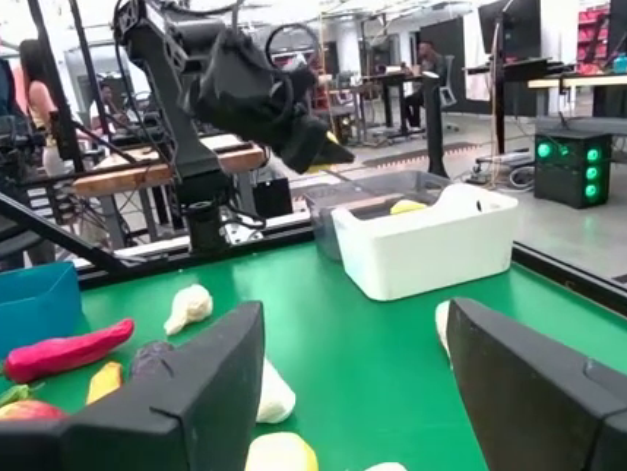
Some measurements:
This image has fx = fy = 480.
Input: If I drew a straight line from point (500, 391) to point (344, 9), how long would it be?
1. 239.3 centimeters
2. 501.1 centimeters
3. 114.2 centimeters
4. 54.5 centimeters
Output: 2.
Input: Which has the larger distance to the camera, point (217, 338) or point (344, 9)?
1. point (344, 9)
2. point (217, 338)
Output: 1.
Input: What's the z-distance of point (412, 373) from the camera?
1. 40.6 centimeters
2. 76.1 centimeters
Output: 1.
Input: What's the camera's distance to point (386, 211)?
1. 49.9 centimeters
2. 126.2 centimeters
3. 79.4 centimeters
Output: 3.
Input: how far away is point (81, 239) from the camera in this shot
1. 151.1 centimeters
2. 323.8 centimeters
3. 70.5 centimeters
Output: 3.
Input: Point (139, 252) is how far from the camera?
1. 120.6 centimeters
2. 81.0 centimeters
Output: 2.
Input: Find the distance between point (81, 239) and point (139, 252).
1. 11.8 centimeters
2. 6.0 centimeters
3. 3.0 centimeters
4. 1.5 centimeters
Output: 1.
